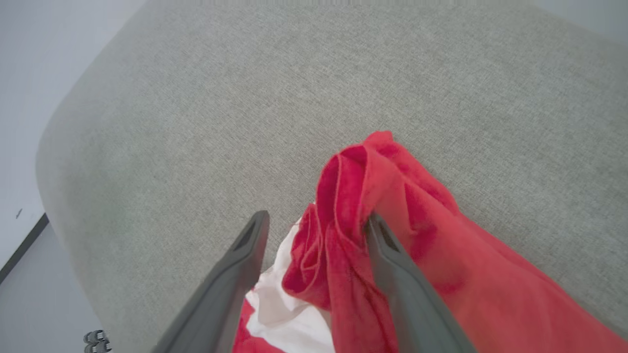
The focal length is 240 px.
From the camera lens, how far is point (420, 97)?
18.5cm

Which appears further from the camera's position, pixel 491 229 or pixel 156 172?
pixel 156 172

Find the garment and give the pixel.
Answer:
(417, 236)

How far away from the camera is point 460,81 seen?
183 mm

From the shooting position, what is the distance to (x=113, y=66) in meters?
0.304

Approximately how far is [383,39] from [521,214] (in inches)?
6.81

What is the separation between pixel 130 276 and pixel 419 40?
327 millimetres

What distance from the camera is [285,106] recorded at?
21.5 centimetres

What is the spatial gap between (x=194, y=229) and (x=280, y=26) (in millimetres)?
214

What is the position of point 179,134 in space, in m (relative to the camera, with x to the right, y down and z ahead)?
(-0.133, -0.041, 0.239)

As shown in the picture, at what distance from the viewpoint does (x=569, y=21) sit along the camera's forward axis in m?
0.175

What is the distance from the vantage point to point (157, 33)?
11.88 inches

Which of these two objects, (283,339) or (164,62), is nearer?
(283,339)

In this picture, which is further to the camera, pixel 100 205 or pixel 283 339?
pixel 100 205

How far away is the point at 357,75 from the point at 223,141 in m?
0.133

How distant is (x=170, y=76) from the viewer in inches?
10.60

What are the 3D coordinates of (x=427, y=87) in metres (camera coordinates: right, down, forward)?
(0.088, -0.069, 0.187)

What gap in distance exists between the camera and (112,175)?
0.815 feet
